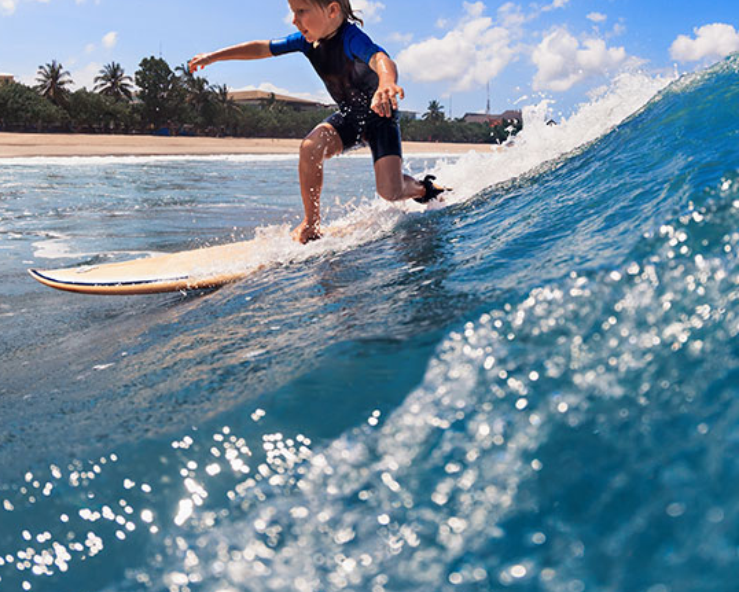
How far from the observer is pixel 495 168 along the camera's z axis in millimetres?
4339

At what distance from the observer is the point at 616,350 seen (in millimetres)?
1163

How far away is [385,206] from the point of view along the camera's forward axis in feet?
13.0

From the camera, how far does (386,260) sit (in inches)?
98.0

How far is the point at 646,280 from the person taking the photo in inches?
51.1

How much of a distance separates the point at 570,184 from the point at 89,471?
7.35ft

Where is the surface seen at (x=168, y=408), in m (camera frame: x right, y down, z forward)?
(-0.41, 0.23, 1.44)

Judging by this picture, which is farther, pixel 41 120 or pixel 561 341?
pixel 41 120

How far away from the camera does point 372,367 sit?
1353 millimetres

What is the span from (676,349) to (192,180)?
50.5ft

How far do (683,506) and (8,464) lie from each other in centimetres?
115

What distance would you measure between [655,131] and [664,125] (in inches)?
1.6

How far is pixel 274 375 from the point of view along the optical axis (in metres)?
1.46

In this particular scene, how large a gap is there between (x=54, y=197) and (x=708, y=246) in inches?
426

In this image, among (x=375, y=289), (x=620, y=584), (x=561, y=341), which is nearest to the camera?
(x=620, y=584)

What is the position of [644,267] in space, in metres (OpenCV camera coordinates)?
(0.54, -0.06, 1.33)

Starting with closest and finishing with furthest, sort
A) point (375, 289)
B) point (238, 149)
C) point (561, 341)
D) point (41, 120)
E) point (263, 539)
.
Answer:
point (263, 539), point (561, 341), point (375, 289), point (238, 149), point (41, 120)

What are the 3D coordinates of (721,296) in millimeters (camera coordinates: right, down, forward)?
(617, 0, 1186)

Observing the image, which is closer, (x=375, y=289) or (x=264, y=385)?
(x=264, y=385)

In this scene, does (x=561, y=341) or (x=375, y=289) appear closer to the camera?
(x=561, y=341)

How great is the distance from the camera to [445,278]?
1.90 m

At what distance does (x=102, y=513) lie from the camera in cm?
112

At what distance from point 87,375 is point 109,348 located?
0.43m
